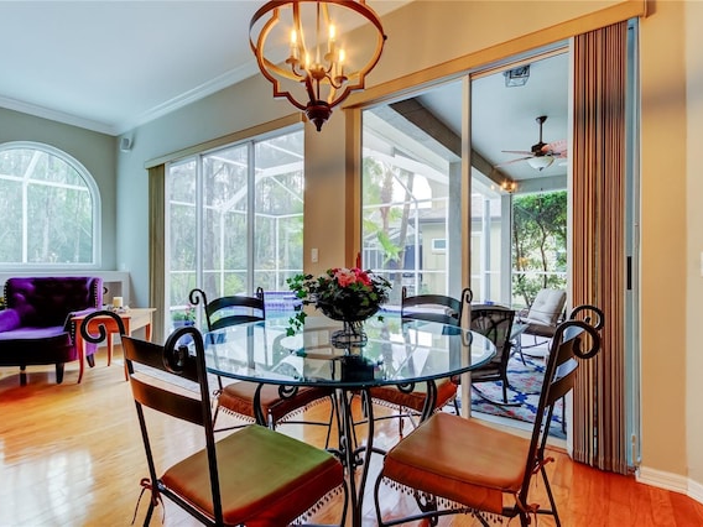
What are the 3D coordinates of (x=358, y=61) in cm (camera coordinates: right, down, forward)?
(5, -156, 297)

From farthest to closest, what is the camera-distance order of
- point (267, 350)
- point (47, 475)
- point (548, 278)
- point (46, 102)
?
point (46, 102), point (548, 278), point (47, 475), point (267, 350)

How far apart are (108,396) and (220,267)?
1.65m

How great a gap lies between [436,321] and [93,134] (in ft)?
17.1

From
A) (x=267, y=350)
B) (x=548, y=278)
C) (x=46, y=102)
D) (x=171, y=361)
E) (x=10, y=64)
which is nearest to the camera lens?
(x=171, y=361)

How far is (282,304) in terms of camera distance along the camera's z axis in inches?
154

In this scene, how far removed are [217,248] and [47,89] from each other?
2447 mm

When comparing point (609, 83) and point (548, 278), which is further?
point (548, 278)

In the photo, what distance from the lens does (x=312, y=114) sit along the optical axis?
5.79 ft

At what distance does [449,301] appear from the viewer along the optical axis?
7.52 ft

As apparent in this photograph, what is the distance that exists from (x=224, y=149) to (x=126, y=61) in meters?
1.14

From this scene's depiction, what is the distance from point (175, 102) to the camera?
14.3 ft

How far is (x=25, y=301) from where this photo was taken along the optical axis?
388 centimetres

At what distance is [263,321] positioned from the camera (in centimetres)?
244

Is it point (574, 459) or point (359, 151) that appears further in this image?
point (359, 151)

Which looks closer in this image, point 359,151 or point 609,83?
point 609,83

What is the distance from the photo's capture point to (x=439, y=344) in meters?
1.72

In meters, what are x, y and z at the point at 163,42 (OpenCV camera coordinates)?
(-1.58, -1.86, 3.22)

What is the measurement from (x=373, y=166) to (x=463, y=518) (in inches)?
96.5

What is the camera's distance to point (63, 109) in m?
4.59

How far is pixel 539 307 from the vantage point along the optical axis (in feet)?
9.59

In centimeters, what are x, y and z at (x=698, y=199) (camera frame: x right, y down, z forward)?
(160, -29, 182)

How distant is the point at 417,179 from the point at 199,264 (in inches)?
109
